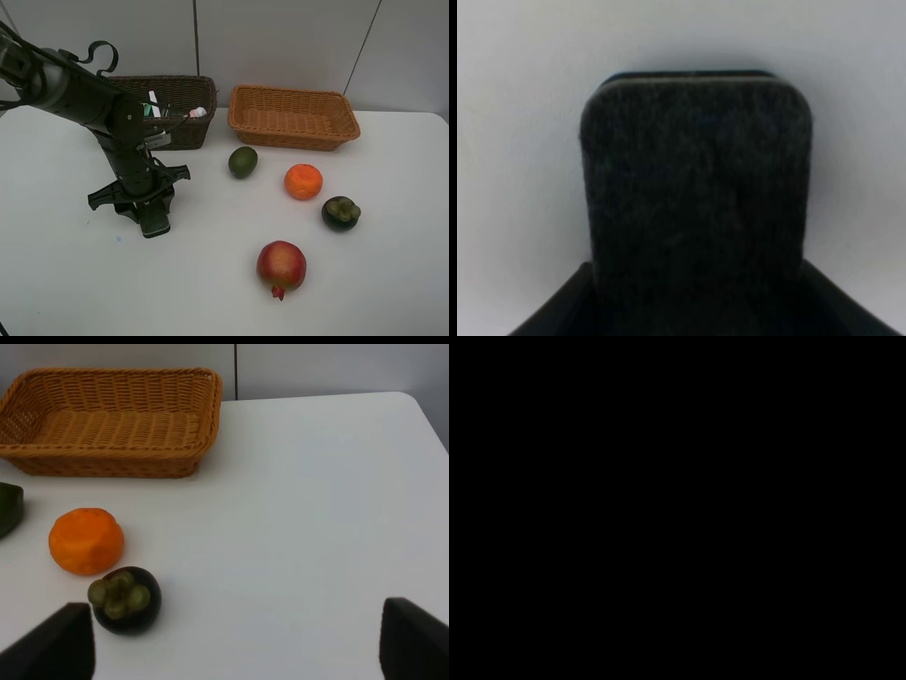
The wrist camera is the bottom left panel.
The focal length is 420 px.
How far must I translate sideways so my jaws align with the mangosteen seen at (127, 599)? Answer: 0.089 meters left
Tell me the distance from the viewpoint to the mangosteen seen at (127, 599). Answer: roughly 0.376 meters
